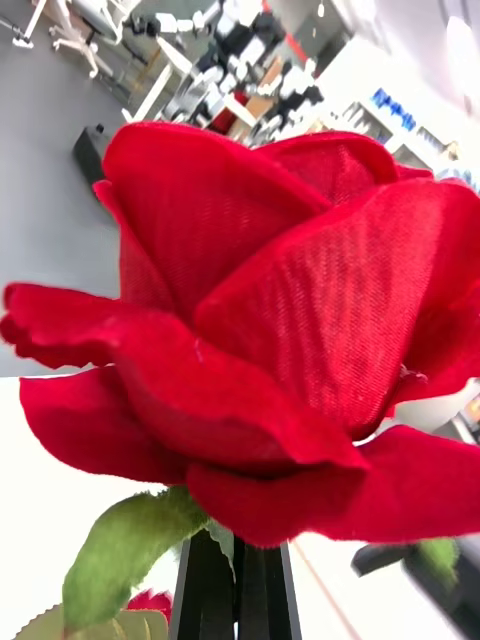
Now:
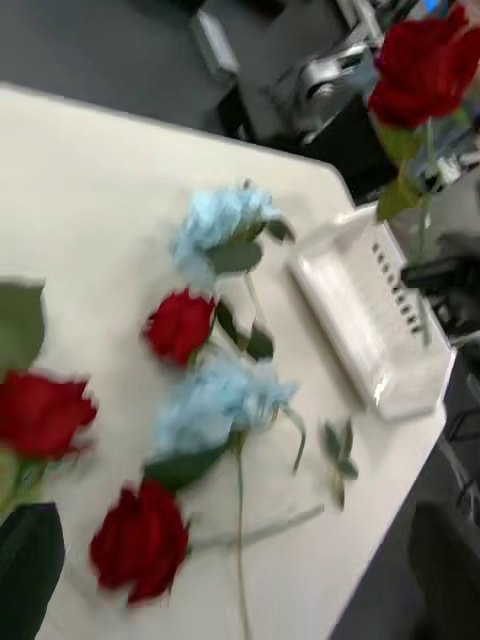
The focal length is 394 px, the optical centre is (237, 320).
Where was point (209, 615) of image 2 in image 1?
out of view
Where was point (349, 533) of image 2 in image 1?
out of view
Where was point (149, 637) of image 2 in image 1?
out of view
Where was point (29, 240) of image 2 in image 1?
out of view
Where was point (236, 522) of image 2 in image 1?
out of view
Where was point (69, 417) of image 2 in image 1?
out of view
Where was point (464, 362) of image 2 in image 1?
out of view
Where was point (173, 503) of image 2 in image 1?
out of view
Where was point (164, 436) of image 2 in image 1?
out of view
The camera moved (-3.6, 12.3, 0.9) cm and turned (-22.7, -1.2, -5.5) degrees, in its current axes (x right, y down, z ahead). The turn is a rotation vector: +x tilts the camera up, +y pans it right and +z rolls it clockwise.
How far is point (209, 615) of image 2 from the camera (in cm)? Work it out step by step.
Match in image 1: out of view, so can't triangulate
Depth by eye ~ 37.6 cm
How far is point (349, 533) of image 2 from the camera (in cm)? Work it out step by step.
Match in image 1: out of view, so can't triangulate
Depth by eye ~ 56.5 cm
